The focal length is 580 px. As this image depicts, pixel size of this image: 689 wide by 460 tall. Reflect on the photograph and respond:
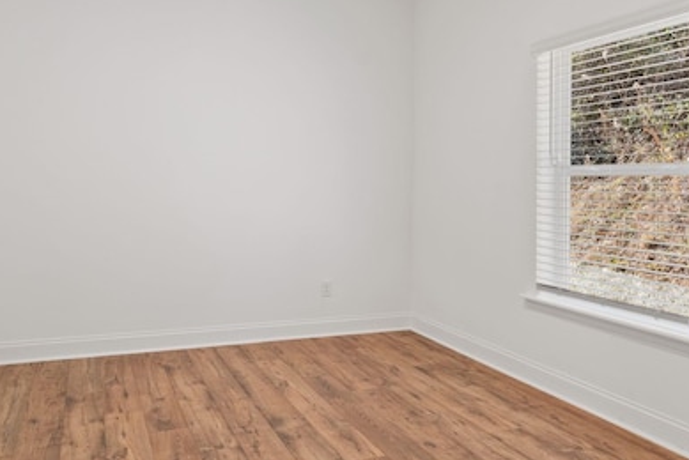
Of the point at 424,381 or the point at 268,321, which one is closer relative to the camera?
the point at 424,381

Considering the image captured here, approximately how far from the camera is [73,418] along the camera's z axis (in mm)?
2633

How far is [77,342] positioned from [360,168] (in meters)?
2.29

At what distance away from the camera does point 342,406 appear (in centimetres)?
297

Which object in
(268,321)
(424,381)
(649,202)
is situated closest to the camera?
(649,202)

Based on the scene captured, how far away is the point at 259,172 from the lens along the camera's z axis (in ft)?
13.1

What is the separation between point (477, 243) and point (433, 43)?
150cm

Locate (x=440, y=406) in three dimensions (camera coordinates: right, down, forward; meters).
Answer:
(0.46, 0.87, 3.04)

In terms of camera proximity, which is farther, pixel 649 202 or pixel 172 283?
pixel 172 283

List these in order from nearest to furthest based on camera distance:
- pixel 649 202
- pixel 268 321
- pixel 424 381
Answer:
pixel 649 202 < pixel 424 381 < pixel 268 321

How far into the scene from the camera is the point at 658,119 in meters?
2.80

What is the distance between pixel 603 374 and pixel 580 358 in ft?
0.47

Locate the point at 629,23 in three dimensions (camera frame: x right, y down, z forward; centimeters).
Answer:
(129, -95, 277)

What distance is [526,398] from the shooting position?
3.21 m

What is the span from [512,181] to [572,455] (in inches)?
61.7

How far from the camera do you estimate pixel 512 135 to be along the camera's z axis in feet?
11.6

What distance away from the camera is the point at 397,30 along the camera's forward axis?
440cm

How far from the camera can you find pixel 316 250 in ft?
13.9

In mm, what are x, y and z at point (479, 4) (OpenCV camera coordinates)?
(848, -1451, 3751)

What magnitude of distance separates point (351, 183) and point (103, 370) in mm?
2130

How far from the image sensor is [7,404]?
275 centimetres

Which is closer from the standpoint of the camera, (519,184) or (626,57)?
(626,57)

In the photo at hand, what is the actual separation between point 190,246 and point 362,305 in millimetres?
1386
